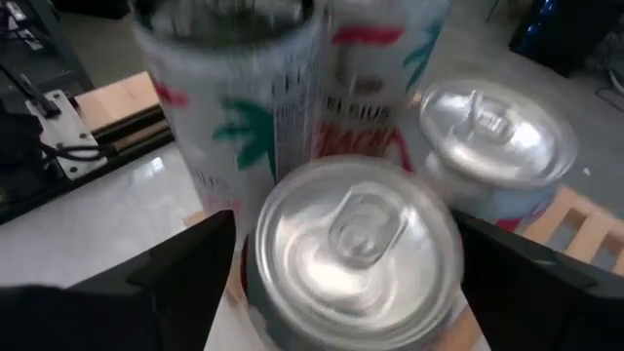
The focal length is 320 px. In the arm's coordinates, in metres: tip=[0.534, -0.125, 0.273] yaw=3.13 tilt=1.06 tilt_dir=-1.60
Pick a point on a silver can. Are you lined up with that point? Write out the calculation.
Silver can: pixel (230, 55)
Spot straight below the gripper: (342, 228)
Gap right in the image ≈ -0.033 m
Gap up in the image ≈ 0.025 m
Image right, in the arm's axes = (cos(yaw), sin(yaw)) = (cos(3.13), sin(3.13)) = (-1.000, 0.012)
Image up, in the arm's axes = (-sin(yaw), cos(yaw)) = (-0.012, -1.000)
Move = gap right × image right + gap up × image up = -0.033 × (-1.000, 0.012) + 0.025 × (-0.012, -1.000) = (0.033, -0.025) m
Goal = tip + move = (0.534, -0.125) + (0.033, -0.025) = (0.567, -0.150) m
Distance to move = √(0.033² + (-0.025)²) = 0.041 m
Lined up (within 0.02 m)? 0.041 ≥ 0.02, so no
